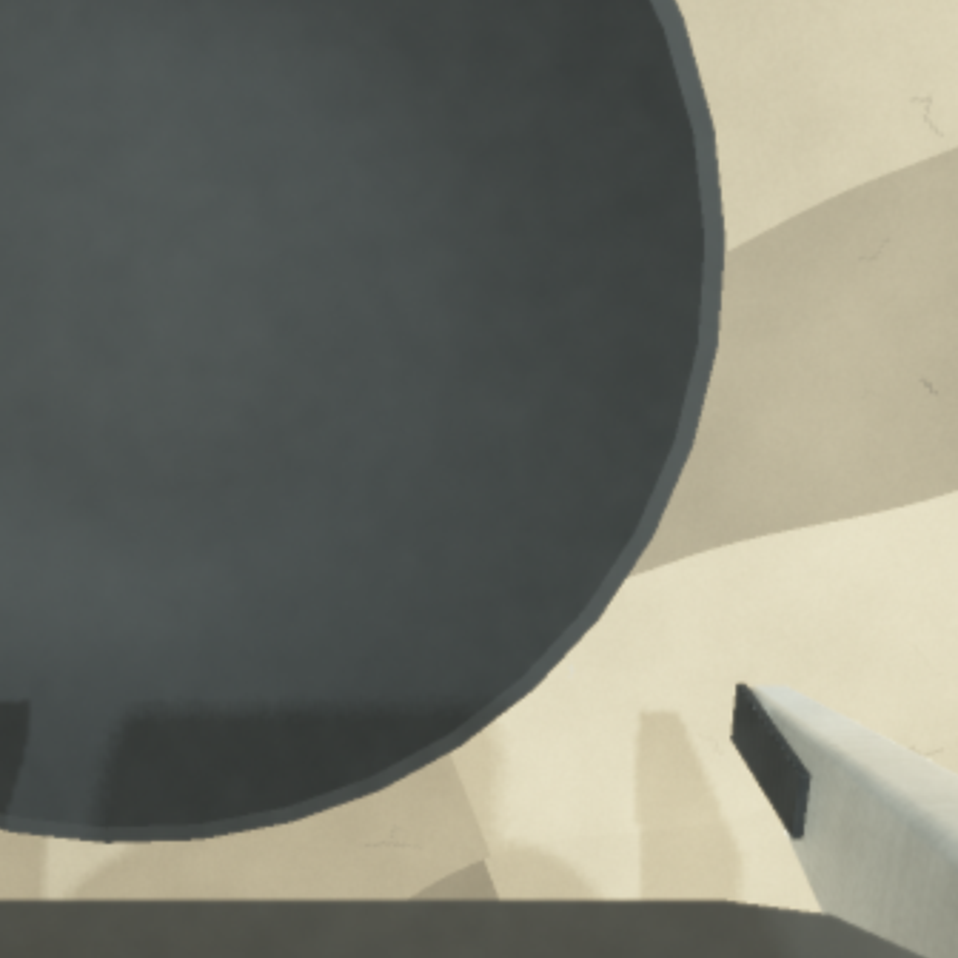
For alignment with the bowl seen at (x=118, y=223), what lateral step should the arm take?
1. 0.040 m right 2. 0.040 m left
2
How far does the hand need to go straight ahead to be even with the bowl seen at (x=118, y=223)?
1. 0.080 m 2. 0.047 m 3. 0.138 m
2
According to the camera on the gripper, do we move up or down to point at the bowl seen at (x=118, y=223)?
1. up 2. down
1
